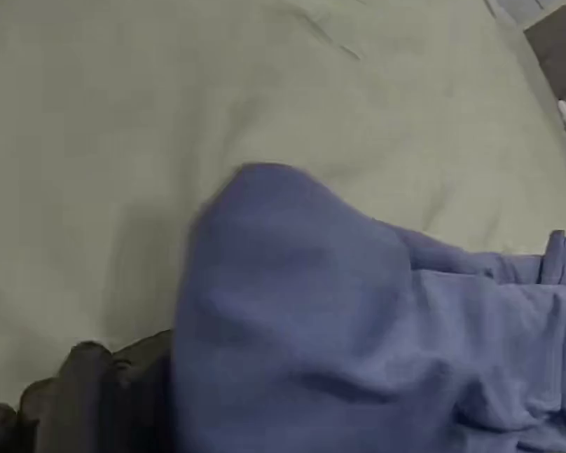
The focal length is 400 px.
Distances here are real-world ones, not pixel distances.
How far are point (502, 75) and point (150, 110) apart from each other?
0.560 m

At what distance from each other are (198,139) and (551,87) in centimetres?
118.2

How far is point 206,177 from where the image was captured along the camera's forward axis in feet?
0.423

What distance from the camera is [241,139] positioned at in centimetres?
14.3

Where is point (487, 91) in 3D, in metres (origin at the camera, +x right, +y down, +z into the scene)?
(0.230, -0.153, 0.394)

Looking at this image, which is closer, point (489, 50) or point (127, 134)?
point (127, 134)

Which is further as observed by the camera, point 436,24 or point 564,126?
point 564,126

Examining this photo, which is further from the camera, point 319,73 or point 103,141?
point 319,73

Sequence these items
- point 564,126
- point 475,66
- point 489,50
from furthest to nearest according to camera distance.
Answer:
point 564,126, point 489,50, point 475,66

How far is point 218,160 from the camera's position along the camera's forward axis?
13.4 cm

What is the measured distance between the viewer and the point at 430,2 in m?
0.380

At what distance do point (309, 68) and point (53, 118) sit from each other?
0.409 ft

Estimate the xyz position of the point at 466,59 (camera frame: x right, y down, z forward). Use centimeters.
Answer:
(20.2, -18.9, 38.9)

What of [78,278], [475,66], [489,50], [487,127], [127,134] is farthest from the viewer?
[489,50]

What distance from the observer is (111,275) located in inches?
3.94

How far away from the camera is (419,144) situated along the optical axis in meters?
0.231

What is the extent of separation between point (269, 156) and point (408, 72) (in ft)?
0.546

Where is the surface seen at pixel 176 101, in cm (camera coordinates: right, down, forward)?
(-3.7, -4.0, 13.0)

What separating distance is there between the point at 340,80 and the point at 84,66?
131 mm

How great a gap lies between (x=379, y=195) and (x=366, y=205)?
14 millimetres

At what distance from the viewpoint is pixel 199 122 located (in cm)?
13.3

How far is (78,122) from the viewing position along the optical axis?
105 mm

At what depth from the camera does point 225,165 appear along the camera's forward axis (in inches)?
5.31
